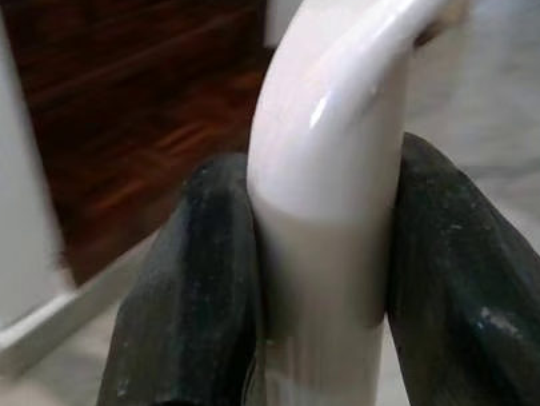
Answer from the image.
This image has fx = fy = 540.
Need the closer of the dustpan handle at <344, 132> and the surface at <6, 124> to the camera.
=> The dustpan handle at <344, 132>.
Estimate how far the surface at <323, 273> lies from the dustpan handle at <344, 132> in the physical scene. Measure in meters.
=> ~0.020 meters.
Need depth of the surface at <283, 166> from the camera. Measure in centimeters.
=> ~6.6 centimeters.
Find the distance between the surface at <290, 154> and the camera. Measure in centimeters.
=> ~6.5 centimeters.
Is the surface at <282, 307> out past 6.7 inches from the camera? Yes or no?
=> No.
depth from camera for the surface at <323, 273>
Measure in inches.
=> ~2.8 inches.
